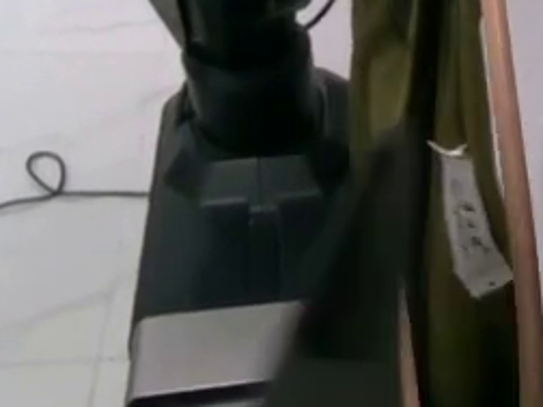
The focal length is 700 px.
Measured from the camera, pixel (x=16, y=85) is 170.2 centimetres away.
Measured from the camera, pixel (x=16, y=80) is 170.8 centimetres away.
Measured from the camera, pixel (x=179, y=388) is 40.1 centimetres away.
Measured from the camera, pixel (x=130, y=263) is 133.1 centimetres away.
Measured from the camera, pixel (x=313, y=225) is 46.6 centimetres away.
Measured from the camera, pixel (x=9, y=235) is 141.7 centimetres away.
